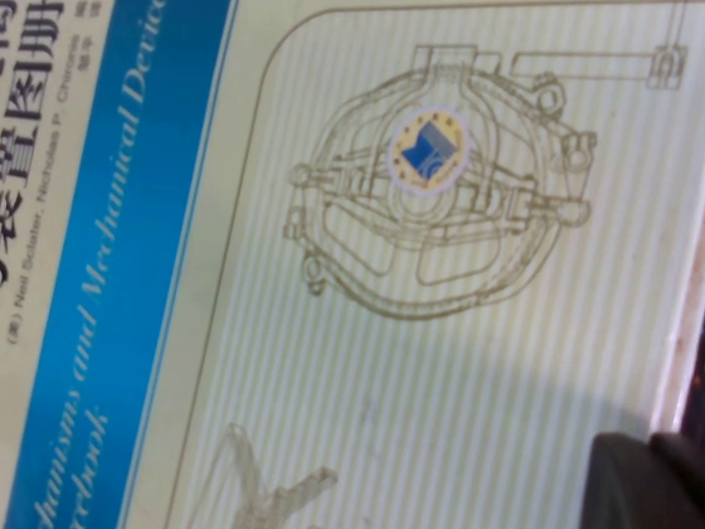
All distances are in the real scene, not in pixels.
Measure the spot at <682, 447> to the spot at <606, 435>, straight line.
around 0.4 in
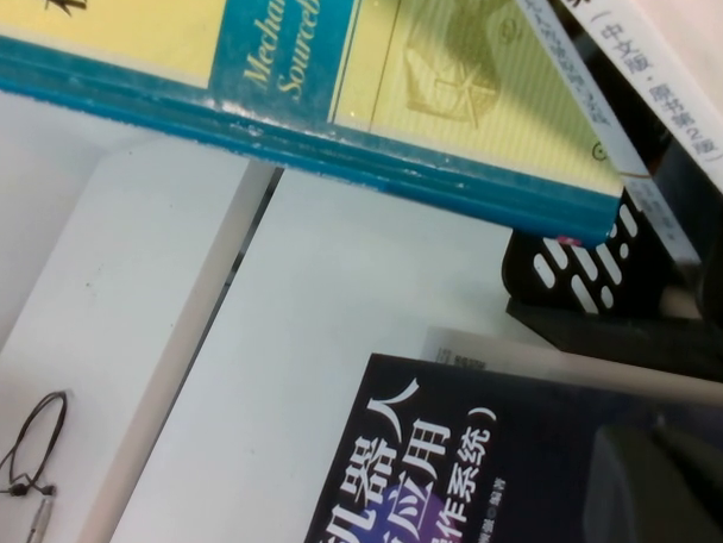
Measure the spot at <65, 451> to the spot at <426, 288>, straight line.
around 19.2 in
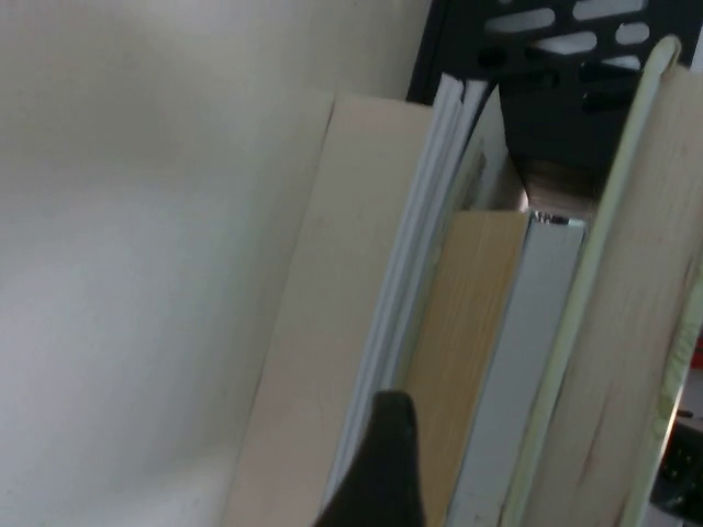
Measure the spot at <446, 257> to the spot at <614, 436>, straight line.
around 2.6 in
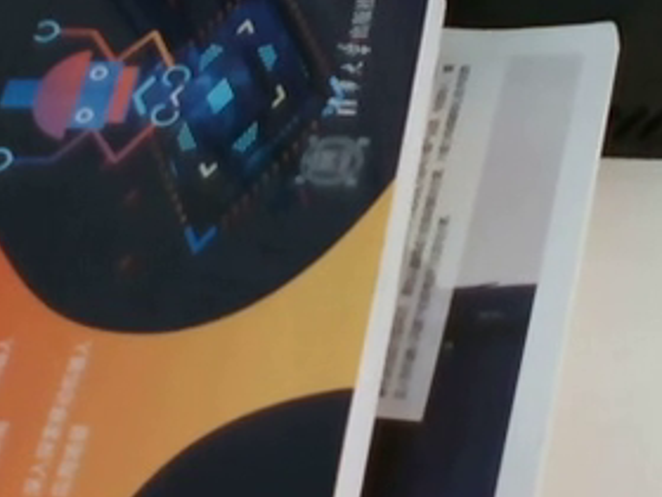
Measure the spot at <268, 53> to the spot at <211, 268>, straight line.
around 2.3 in
